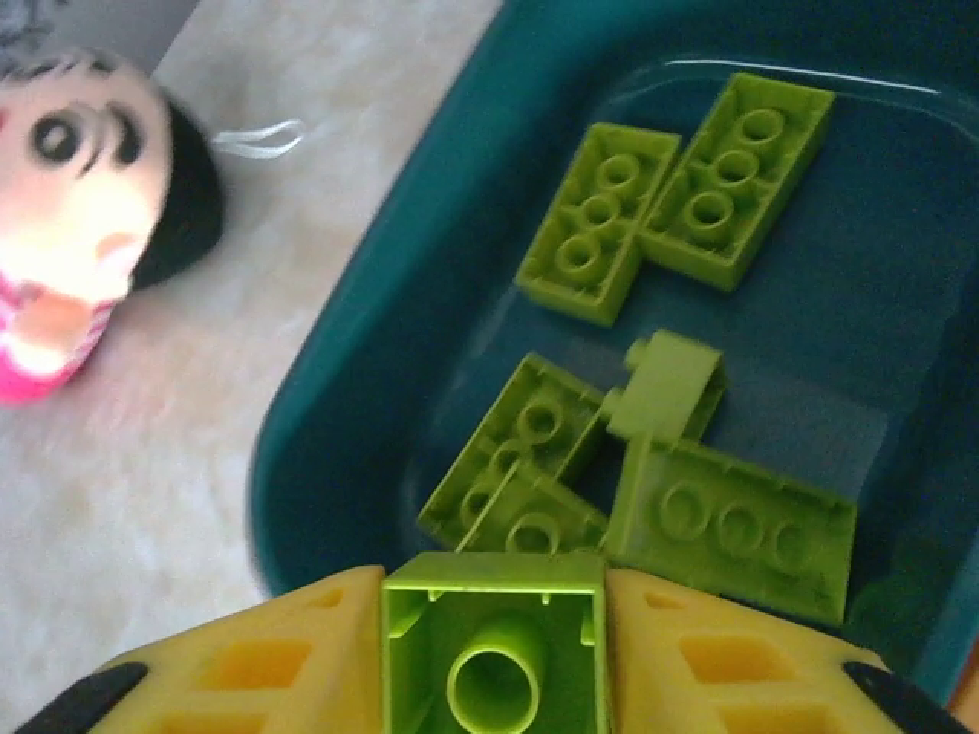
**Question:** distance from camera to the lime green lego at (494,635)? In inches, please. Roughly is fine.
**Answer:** That's 3 inches.

